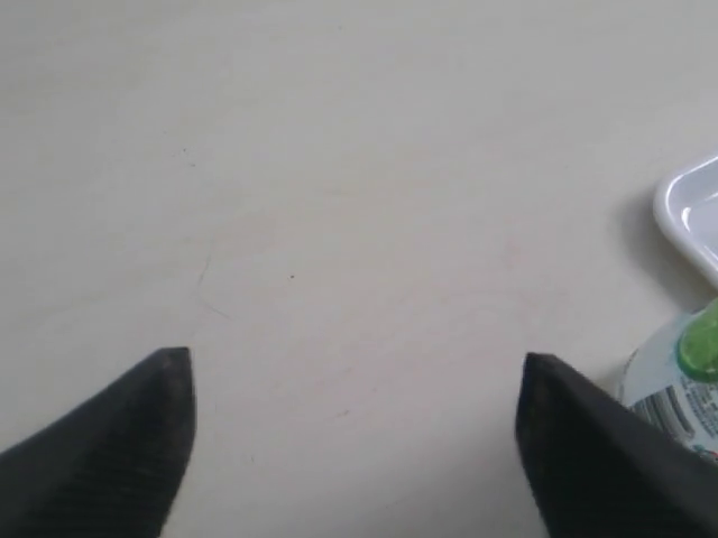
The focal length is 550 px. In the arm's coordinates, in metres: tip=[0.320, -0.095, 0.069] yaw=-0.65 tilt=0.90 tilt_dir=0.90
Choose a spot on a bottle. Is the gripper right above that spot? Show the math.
Bottle: at (679, 387)
Going straight down, the gripper lands at: (354, 470)
Gap right in the picture ≈ 0.100 m
Gap up in the picture ≈ 0.017 m
Picture right, in the arm's axes = (cos(yaw), sin(yaw)) = (cos(-0.65), sin(-0.65)) = (0.796, -0.605)
Picture up, in the arm's axes = (-sin(yaw), cos(yaw)) = (0.605, 0.796)
Move = gap right * picture right + gap up * picture up = 0.100 * (0.796, -0.605) + 0.017 * (0.605, 0.796) = (0.090, -0.047) m
Goal = tip + move = (0.320, -0.095) + (0.090, -0.047) = (0.410, -0.142) m
Length of the move = sqrt(0.090^2 + (-0.047)^2) = 0.102 m
Lined up (within 0.02 m)? 0.102 >= 0.02, so no
